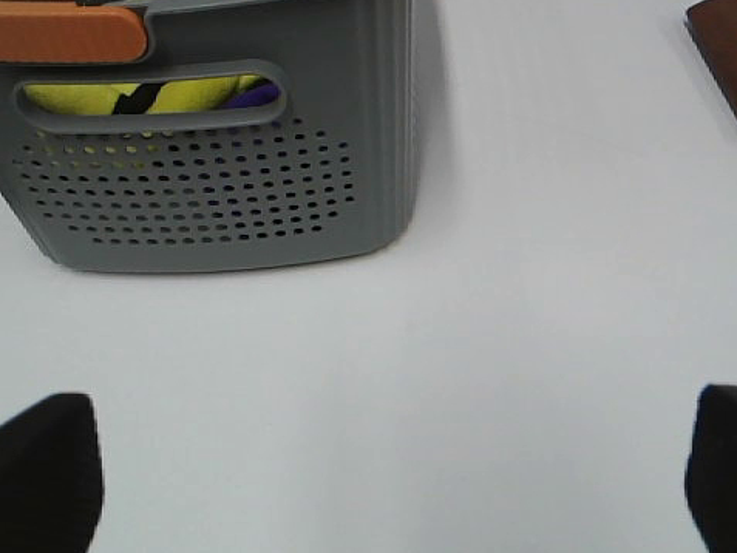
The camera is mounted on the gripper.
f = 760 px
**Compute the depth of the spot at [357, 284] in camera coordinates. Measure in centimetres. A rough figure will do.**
43 cm.

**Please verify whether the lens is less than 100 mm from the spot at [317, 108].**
No.

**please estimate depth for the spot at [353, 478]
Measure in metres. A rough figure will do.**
0.37 m.

